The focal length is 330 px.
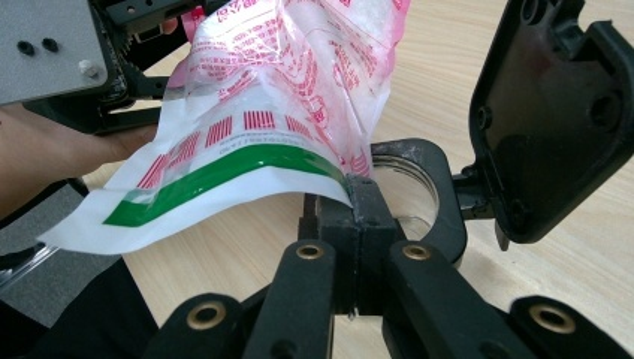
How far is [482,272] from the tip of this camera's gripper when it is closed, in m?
0.142

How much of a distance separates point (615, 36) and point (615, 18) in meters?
0.334

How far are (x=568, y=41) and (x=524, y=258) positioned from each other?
15.7 centimetres

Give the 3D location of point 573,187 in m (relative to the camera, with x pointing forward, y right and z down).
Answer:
(0.088, 0.070, 0.002)

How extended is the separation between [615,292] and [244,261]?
23.4 centimetres

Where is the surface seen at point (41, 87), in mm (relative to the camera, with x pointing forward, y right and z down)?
(134, -114, -38)

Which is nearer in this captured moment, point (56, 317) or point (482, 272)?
point (482, 272)

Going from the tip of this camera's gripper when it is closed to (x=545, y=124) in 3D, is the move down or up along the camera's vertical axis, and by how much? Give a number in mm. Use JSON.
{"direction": "up", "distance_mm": 24}

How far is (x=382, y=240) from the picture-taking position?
7.9 cm

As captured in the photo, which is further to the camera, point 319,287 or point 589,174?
point 589,174

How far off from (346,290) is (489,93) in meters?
0.111

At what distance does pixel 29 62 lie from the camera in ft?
0.431

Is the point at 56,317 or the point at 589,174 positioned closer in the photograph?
the point at 589,174

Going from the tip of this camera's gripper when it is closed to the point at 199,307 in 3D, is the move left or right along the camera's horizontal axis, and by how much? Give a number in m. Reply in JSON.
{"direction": "left", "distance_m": 0.030}

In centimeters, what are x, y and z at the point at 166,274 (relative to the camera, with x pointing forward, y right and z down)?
(26.1, -12.1, 7.7)

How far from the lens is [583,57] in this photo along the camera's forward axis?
8.3cm

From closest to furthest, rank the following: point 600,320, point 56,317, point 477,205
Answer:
point 477,205
point 600,320
point 56,317

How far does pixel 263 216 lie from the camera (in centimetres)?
27.0

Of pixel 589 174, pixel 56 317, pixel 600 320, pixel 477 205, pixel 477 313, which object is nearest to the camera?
pixel 477 313

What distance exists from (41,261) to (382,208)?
4.847 ft

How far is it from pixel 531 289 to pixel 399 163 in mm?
114

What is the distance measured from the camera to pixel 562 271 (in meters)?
0.193

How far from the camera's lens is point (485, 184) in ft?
0.473

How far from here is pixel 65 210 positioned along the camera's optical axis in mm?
1250

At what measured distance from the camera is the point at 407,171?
17.0 cm

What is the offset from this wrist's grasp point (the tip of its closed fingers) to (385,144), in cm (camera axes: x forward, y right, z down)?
(6.3, 2.8, -2.5)

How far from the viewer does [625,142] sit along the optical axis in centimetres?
7.1
